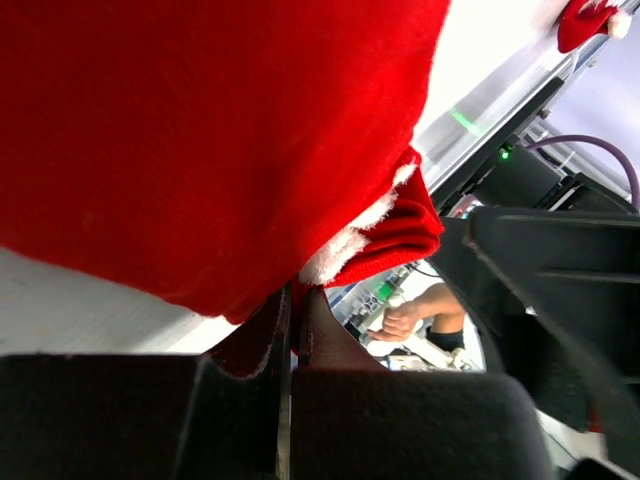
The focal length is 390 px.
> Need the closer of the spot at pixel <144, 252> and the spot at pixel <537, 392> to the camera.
spot at pixel <144, 252>
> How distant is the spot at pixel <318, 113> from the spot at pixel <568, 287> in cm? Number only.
13.8
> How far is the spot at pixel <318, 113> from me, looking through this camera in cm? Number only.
7.1
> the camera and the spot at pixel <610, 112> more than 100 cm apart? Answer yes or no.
no
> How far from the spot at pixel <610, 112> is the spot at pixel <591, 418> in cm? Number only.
54.8
